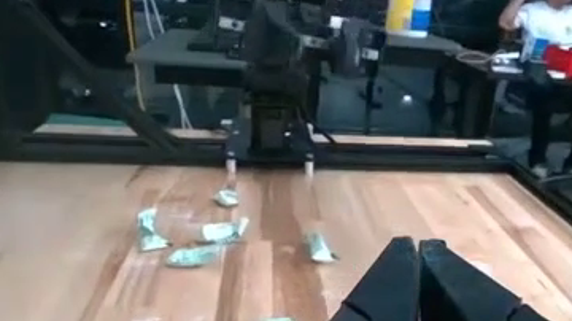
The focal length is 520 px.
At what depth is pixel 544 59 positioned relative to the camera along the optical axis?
2.388 metres

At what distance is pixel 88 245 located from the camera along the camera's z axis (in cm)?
52.5

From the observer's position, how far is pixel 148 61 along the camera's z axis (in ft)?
4.208

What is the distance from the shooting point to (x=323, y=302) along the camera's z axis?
0.434m

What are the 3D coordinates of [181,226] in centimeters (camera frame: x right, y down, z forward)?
(-10.6, 7.0, 56.9)

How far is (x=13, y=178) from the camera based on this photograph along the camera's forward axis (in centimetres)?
68.4

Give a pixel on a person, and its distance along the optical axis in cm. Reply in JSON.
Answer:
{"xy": [555, 11], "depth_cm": 248.2}

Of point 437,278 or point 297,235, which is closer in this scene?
point 437,278

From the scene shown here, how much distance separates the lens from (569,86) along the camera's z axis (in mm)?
2181

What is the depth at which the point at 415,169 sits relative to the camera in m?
0.762

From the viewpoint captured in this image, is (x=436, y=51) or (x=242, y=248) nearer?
(x=242, y=248)

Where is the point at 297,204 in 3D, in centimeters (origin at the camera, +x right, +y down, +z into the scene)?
(1.7, 5.3, 63.2)

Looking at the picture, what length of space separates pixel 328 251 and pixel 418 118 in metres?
2.918

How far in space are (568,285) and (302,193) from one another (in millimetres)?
333

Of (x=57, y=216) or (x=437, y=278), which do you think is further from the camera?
(x=57, y=216)

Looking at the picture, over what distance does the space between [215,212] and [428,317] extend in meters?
0.533

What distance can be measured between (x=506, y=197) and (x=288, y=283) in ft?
1.188

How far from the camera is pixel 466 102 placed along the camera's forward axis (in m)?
2.702
